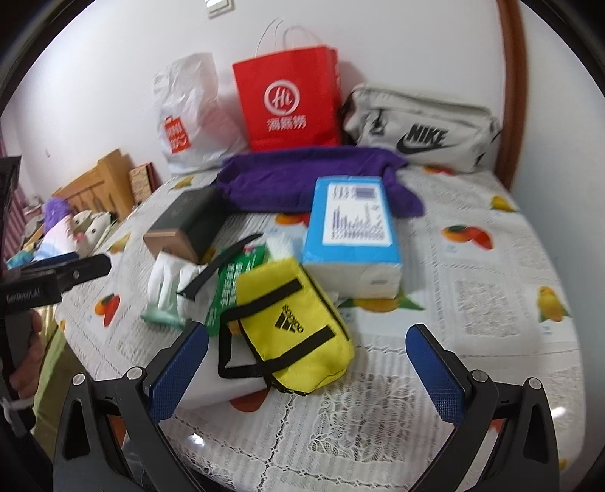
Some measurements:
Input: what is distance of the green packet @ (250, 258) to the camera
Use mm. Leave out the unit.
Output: 242
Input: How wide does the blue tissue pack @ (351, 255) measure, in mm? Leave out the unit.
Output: 86
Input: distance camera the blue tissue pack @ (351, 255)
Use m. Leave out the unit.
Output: 0.199
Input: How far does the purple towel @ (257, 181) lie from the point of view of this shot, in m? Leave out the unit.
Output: 0.442
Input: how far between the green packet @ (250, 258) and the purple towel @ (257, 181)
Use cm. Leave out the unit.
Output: 25.4
